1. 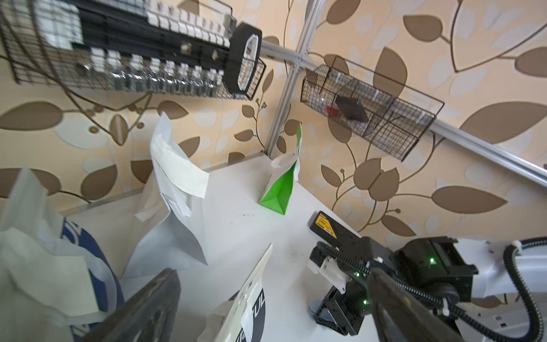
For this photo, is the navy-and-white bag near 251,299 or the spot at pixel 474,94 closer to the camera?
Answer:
navy-and-white bag near 251,299
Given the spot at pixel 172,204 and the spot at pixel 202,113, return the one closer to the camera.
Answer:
spot at pixel 172,204
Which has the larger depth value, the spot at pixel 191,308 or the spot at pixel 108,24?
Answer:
spot at pixel 191,308
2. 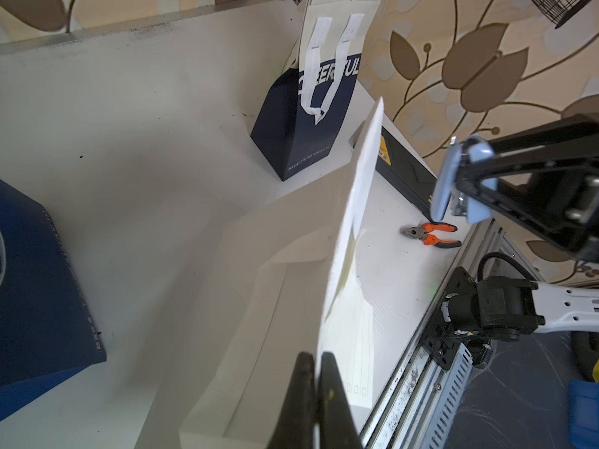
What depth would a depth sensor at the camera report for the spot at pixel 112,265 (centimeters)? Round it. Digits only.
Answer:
33
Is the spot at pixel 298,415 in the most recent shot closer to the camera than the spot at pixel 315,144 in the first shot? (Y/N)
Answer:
Y
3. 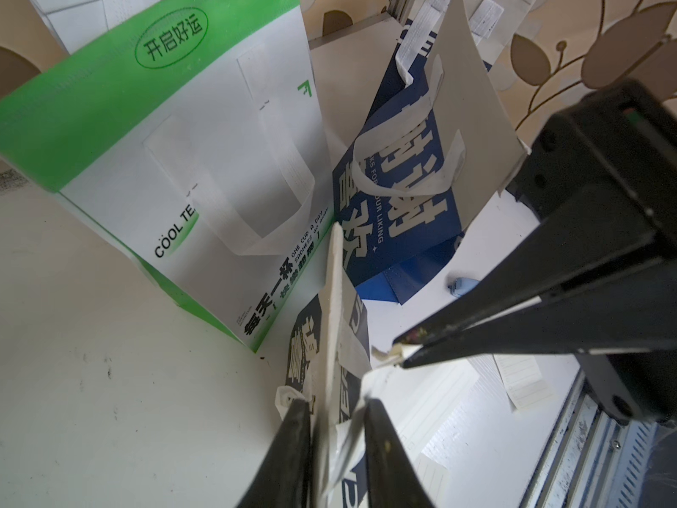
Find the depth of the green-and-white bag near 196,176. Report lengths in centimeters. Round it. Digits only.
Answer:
19
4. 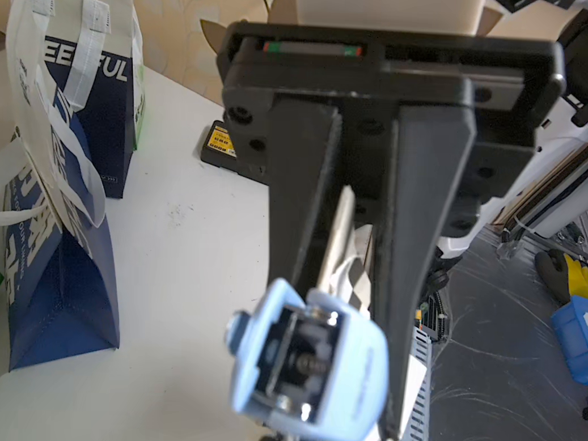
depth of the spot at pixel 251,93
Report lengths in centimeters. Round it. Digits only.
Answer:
13
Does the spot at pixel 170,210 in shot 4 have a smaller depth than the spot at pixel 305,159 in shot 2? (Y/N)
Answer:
N
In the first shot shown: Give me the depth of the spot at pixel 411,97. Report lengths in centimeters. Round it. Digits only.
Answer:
58
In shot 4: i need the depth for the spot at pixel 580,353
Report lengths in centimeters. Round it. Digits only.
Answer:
62
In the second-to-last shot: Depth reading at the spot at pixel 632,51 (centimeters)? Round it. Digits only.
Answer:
49
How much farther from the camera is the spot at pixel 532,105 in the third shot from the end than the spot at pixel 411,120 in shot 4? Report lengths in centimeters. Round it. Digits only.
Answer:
35
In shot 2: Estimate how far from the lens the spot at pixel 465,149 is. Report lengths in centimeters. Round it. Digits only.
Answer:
18
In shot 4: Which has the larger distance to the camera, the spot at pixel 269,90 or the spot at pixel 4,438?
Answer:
spot at pixel 4,438
